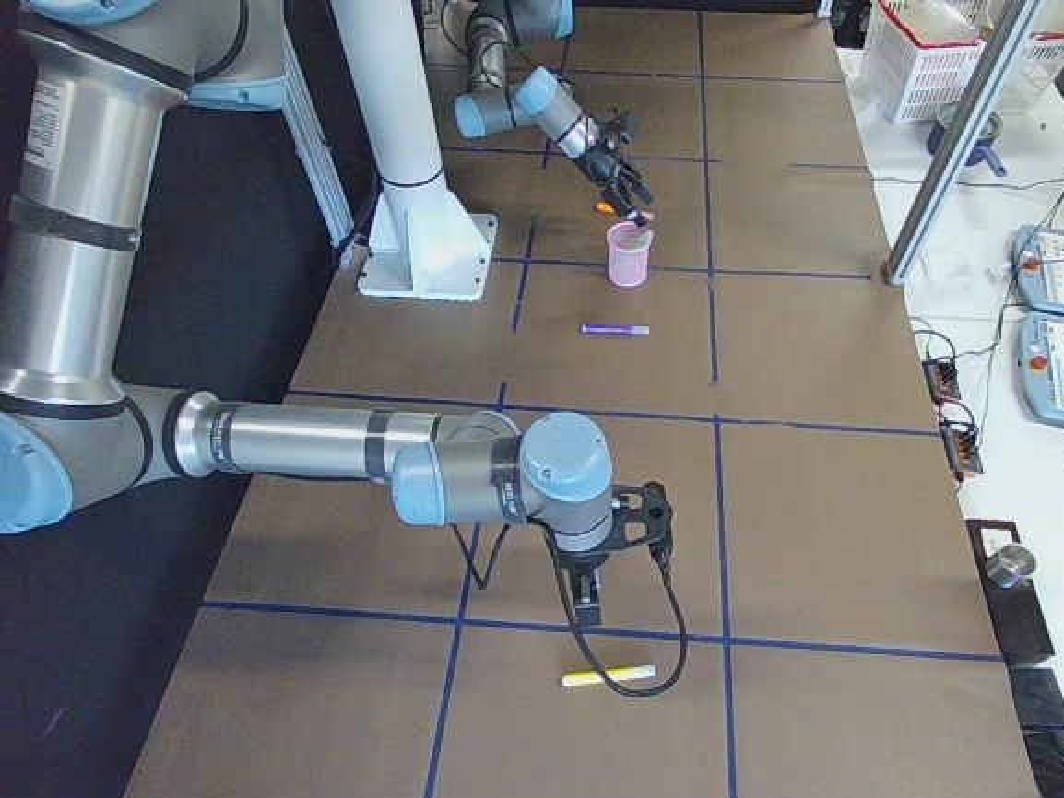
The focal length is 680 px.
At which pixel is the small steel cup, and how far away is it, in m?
(1009, 564), 1.084 m
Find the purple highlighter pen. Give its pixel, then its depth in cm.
(589, 327), 136.0 cm
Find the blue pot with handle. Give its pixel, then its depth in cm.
(983, 150), 176.5 cm
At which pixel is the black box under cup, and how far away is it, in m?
(1016, 614), 1.068 m
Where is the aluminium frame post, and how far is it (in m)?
(1005, 30), 1.026 m
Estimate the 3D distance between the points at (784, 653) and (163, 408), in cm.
85.7
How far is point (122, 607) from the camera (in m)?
1.007
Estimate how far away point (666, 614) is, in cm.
103.1
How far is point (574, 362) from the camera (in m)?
1.317
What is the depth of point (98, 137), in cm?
54.3
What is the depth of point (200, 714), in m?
0.949
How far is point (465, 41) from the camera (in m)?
1.461
